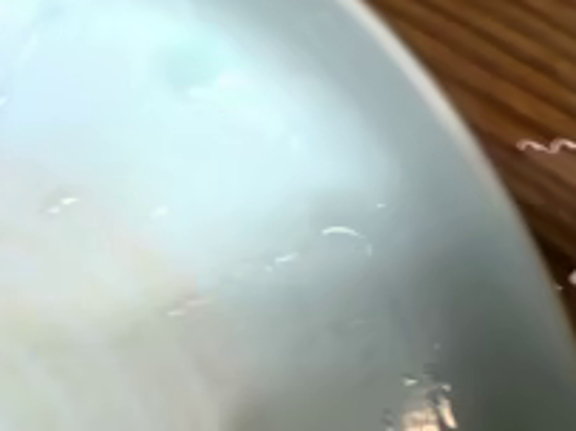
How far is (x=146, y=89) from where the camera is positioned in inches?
4.60

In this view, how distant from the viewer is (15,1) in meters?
0.12

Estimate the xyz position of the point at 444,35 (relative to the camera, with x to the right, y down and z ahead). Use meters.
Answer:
(0.023, -0.026, 0.132)

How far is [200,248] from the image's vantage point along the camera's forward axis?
0.380 feet

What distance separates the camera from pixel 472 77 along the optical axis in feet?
0.42

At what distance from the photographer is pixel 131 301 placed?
11.7cm

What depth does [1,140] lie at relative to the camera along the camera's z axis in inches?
4.87

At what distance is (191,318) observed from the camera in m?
0.12

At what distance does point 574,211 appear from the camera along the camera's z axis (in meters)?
0.12

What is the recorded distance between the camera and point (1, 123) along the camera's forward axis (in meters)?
0.12

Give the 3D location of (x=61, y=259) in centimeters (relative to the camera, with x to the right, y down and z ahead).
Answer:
(-2.6, 0.5, 12.0)
